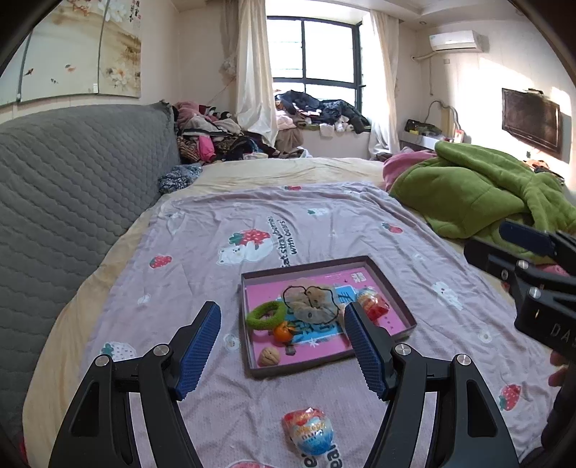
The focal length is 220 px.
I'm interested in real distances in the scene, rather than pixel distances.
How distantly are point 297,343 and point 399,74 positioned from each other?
3466 millimetres

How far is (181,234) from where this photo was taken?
65.3cm

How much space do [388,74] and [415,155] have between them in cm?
230.7

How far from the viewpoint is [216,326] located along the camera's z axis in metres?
0.110

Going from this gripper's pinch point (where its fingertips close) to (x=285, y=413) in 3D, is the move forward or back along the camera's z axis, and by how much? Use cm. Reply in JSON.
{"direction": "forward", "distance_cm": 12.1}

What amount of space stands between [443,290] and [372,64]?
10.631 ft

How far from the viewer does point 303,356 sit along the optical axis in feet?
1.104

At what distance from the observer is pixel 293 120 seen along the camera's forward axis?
244.4cm

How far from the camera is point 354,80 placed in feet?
8.786

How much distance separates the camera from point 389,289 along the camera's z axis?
430 millimetres

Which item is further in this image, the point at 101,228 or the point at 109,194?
the point at 109,194

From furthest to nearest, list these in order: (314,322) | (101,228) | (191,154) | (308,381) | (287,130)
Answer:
(287,130) → (191,154) → (101,228) → (314,322) → (308,381)

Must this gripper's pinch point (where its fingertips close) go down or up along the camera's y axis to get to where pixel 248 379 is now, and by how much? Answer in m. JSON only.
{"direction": "down", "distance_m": 0.171}

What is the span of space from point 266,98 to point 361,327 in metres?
2.594

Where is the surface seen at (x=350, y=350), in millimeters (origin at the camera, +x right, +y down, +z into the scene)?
(104, 163, 313)

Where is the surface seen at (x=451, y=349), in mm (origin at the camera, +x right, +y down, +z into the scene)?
(312, 192, 294)

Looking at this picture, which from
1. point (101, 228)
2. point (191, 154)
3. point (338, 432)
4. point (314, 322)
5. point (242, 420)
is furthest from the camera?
point (191, 154)

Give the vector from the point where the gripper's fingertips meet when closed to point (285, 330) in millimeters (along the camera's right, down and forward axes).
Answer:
(2, 104, 221)

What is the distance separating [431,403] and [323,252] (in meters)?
0.440

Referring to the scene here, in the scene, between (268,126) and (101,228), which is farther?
(268,126)

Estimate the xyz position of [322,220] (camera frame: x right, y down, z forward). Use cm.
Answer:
(12.0, -8.3, 70.4)

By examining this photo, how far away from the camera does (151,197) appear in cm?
101.0

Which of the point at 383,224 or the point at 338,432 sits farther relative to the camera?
the point at 383,224

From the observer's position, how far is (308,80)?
2664mm

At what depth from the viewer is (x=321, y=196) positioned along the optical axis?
34.44 inches

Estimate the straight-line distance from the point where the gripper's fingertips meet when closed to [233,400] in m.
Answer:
0.244

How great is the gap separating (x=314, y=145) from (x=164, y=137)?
6.423ft
